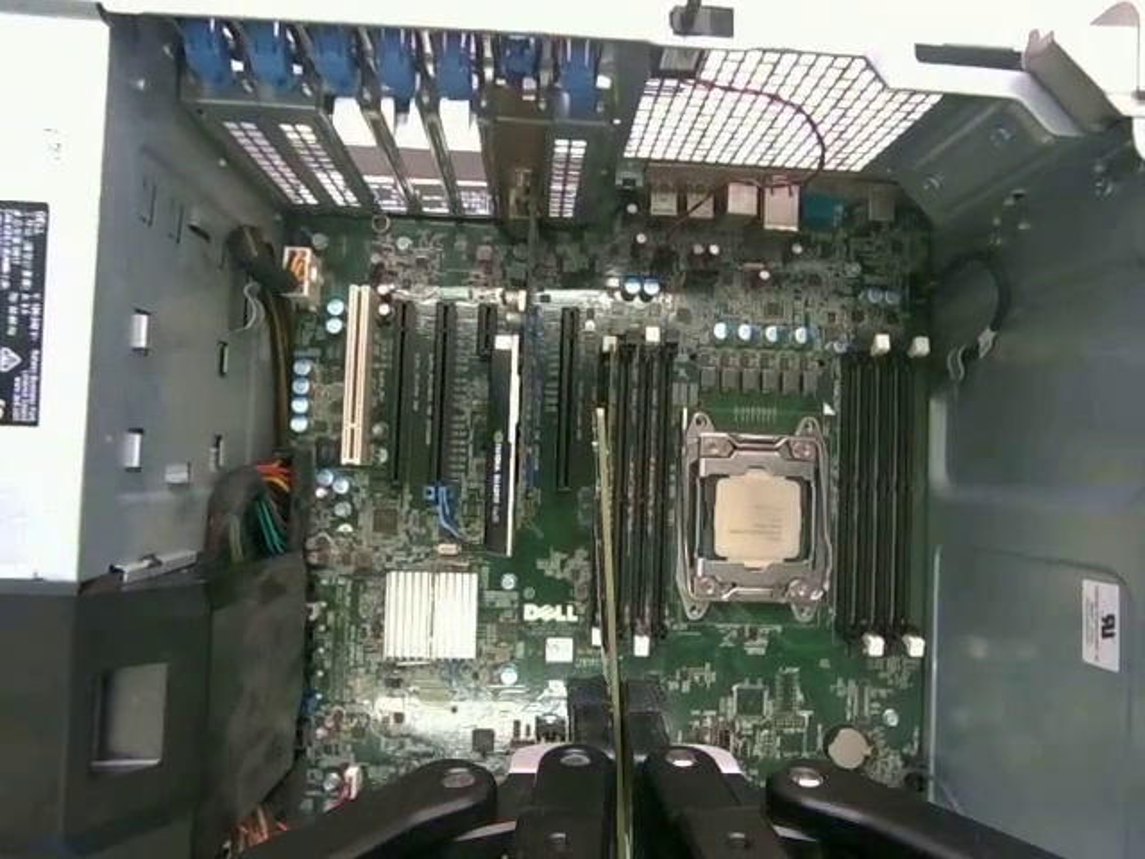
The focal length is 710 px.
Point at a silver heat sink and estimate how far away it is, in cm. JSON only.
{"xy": [430, 614], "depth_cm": 34.0}
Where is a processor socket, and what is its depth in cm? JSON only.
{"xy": [752, 521], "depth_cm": 35.1}
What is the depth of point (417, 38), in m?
0.23
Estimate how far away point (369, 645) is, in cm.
34.6
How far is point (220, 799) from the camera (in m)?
0.25
